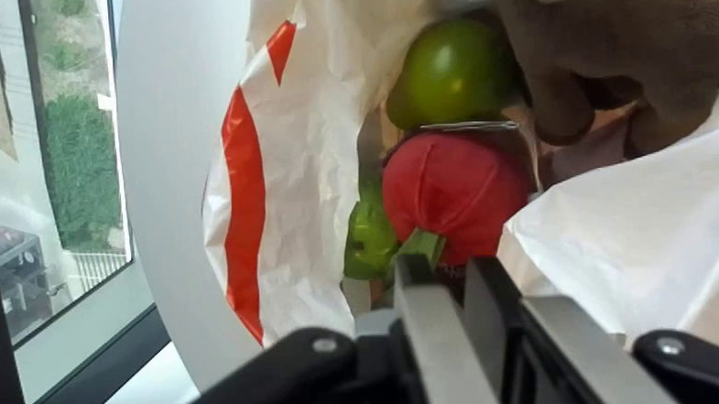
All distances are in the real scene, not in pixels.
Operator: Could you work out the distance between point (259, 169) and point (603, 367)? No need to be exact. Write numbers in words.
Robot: twenty-nine centimetres
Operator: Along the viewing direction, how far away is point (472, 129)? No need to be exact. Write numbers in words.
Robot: forty centimetres
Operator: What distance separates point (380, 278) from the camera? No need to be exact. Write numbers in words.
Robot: forty-six centimetres
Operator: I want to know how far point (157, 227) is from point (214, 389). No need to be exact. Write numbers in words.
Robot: sixty-one centimetres
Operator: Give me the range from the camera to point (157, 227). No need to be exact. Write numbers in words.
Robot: sixty-eight centimetres
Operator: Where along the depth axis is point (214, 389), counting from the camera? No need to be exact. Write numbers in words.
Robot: ten centimetres
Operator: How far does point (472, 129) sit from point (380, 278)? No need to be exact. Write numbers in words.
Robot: twelve centimetres
